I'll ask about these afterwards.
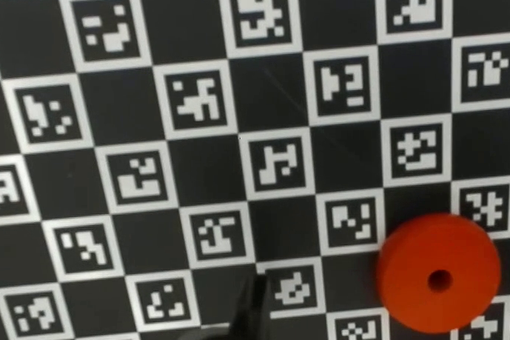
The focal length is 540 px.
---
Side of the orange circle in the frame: right.
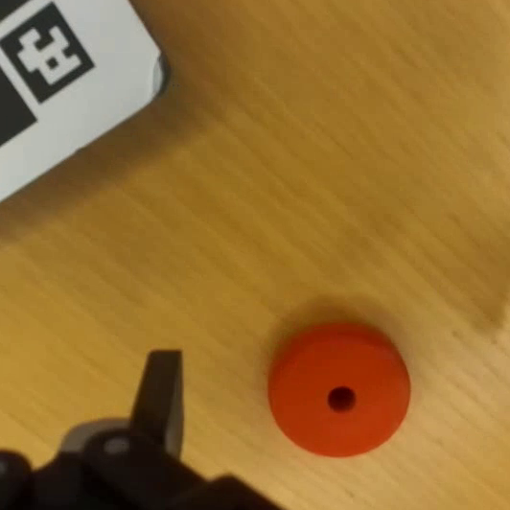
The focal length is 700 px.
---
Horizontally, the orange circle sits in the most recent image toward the right.
